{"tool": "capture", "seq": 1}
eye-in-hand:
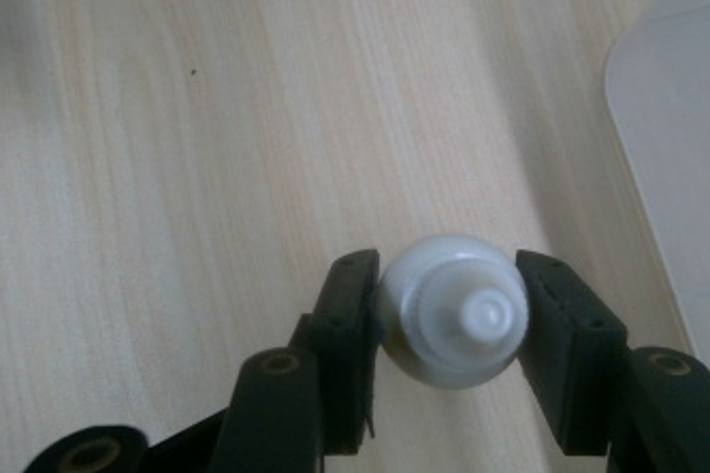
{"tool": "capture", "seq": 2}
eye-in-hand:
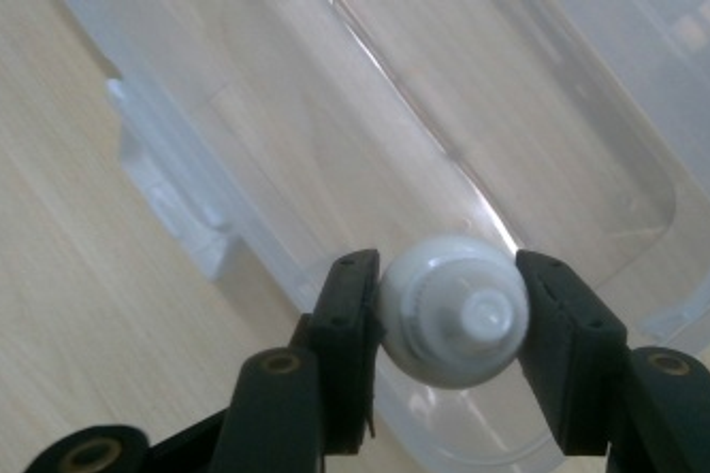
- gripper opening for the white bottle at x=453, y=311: 27 millimeters.
